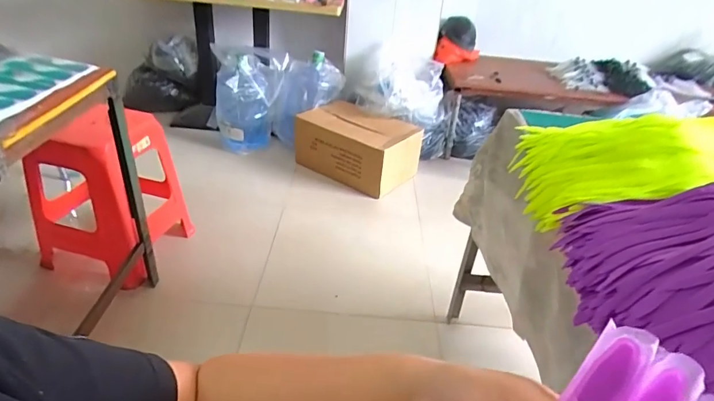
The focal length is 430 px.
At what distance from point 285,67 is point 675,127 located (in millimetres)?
2287

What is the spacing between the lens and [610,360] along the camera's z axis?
0.194m

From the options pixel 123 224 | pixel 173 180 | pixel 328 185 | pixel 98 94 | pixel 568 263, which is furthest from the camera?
pixel 328 185

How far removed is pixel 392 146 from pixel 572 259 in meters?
1.562

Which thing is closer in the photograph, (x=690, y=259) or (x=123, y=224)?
(x=690, y=259)

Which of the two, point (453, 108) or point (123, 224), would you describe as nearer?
point (123, 224)

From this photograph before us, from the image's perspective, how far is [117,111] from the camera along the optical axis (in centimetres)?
116.0

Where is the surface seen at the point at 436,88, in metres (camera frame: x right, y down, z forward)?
(0.459, -0.645, 2.495)

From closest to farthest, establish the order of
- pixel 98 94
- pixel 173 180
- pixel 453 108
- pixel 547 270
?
pixel 547 270, pixel 98 94, pixel 173 180, pixel 453 108

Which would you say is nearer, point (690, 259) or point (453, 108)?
point (690, 259)

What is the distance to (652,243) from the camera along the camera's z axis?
1.697 feet

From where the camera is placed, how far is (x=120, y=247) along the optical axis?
4.646 ft

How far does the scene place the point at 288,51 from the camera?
256.3 centimetres

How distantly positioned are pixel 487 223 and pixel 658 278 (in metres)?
0.768

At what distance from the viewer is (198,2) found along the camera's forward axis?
2234 millimetres

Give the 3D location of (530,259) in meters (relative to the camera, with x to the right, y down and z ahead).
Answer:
(0.362, 0.123, 0.903)

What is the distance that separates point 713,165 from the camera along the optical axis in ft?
2.135

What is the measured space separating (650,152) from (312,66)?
82.10 inches

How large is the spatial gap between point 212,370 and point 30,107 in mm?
834

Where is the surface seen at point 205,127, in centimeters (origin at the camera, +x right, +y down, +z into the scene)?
(-95.8, -46.0, 273.5)

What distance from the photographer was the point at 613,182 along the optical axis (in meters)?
0.686

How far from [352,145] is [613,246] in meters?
1.733

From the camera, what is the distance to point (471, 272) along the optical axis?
144.3 cm
